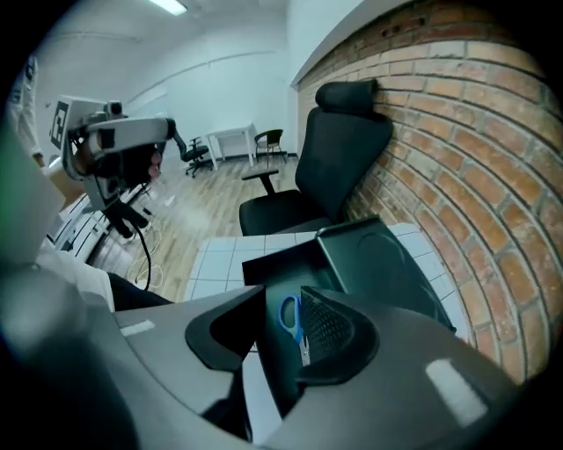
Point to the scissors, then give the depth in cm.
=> 290,317, 18cm
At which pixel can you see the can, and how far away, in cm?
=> I can't find the can in this picture.
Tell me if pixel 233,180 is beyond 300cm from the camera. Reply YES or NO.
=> NO
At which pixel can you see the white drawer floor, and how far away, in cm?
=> I can't spot any white drawer floor.
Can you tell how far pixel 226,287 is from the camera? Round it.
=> 22cm, roughly.
